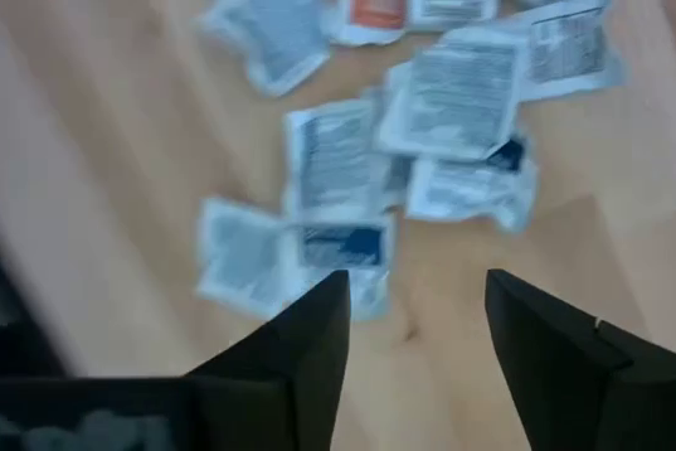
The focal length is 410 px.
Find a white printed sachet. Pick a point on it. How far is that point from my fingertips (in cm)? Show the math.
Where the fingertips would meet: pixel (426, 295), depth ≈ 10.9 cm
White printed sachet: pixel (461, 190), depth ≈ 17.1 cm
Ahead = object depth - fingertip depth = 17.1 - 10.9 = 6.2 cm
Right of the fingertips ≈ 2.0 cm
Down from the fingertips ≈ -3.3 cm
Total distance = √(ahead² + right² + down²) = √(6.2² + 2.0² + (-3.3)²) = 7.3 cm
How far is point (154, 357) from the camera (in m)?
0.215
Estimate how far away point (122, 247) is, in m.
0.204
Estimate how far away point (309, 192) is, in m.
0.180
